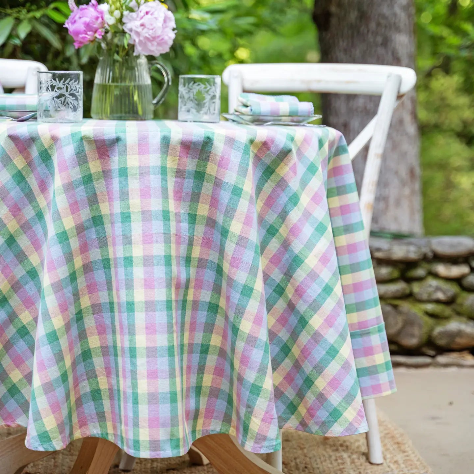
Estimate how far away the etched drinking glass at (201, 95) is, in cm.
265.0
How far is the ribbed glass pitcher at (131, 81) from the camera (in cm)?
265.6
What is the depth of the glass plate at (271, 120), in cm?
257.3
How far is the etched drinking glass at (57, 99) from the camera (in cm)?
247.2
